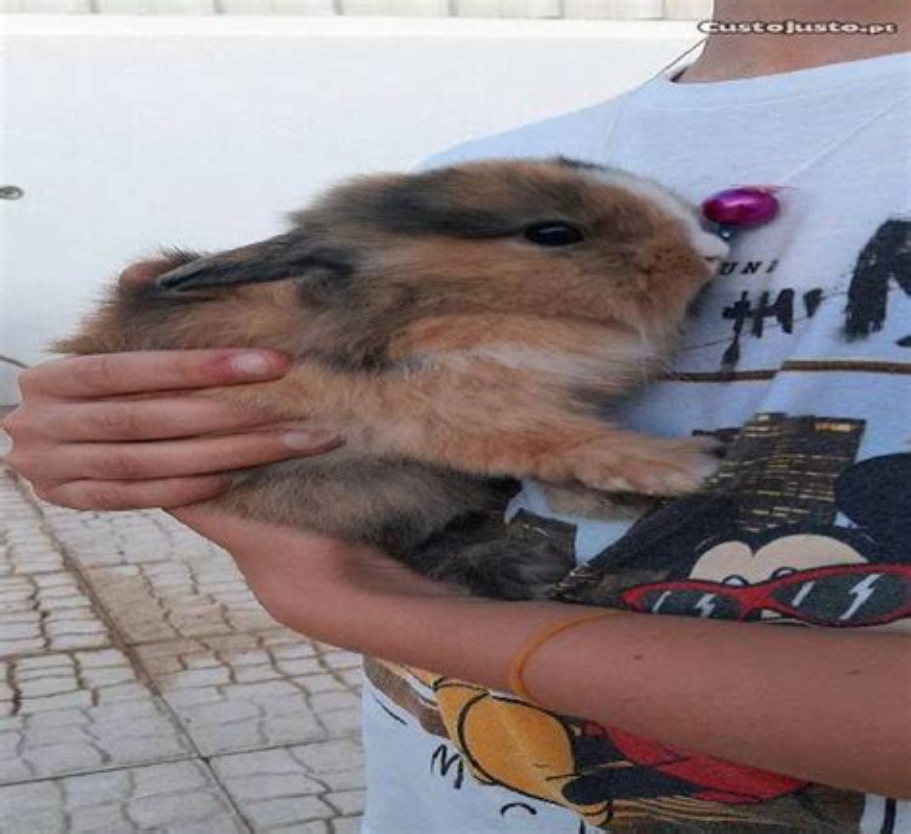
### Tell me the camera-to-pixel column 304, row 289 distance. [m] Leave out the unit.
1.21

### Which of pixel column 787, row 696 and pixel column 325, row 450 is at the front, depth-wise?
pixel column 787, row 696

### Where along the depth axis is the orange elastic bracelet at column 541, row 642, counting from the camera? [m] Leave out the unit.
1.04

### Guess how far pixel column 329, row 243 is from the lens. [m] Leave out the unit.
1.22

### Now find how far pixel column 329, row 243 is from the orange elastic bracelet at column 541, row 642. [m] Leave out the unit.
0.29

